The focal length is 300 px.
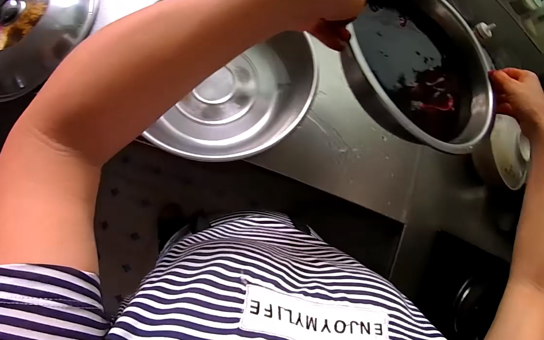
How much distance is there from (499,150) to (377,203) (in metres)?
0.348

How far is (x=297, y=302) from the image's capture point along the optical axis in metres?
0.215

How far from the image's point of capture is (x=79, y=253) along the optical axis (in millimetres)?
130

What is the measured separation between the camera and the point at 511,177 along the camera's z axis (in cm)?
54.8

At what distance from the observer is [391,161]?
57.5 centimetres

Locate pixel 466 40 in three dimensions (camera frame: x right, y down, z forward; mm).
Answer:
(284, -200, 337)

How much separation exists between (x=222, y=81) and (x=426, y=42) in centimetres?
33.6

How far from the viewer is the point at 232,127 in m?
0.476

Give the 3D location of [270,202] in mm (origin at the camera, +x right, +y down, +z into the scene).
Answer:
(-6, 143, 1292)

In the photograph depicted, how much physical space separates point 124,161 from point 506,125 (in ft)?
4.630

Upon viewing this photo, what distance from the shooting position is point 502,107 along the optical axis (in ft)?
1.034

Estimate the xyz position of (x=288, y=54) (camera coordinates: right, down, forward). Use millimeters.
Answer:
(33, -220, 536)

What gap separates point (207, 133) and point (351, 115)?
27.9 cm

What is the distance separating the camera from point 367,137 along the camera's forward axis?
0.566 m

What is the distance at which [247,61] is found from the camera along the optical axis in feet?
1.702

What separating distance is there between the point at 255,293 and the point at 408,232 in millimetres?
480

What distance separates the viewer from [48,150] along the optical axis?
0.120m
